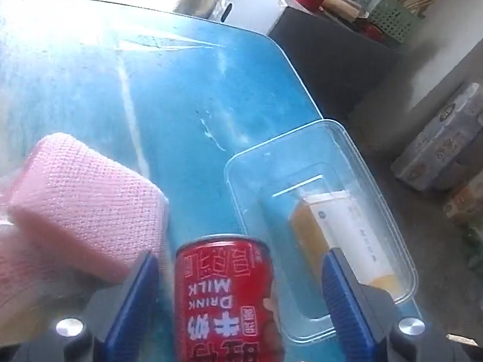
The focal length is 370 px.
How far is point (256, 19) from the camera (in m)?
0.990
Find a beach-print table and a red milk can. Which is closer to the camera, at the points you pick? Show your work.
Beach-print table: pixel (0, 73), depth ≈ 27.0 cm
Red milk can: pixel (231, 319), depth ≈ 18.5 cm
Depths: 18.5 < 27.0
Closer: red milk can
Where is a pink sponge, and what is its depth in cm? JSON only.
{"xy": [90, 205], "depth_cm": 20.5}
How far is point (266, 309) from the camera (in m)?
0.198
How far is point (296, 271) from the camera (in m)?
0.306
